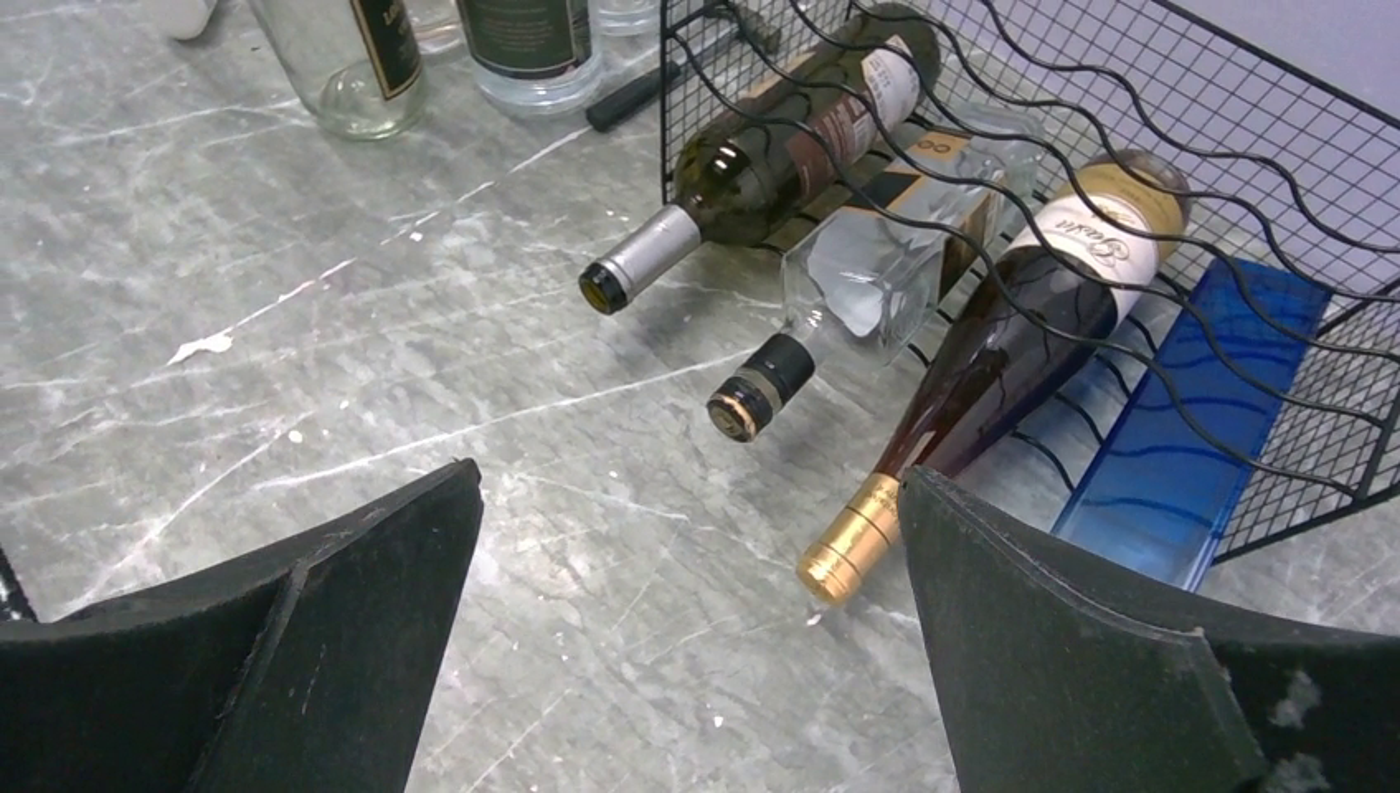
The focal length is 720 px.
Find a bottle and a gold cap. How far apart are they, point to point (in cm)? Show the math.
Bottle: pixel (755, 169), depth ≈ 40.3 cm
Gold cap: pixel (842, 554), depth ≈ 33.2 cm
Difference across the image ≈ 20.4 cm
Depth difference = 40.3 - 33.2 = 7.1 cm
Distance = √(difference across the image² + depth difference²) = √(20.4² + 7.1²) = 21.6 cm
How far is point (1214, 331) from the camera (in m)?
0.381
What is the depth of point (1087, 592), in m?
0.082
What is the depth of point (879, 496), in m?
0.343
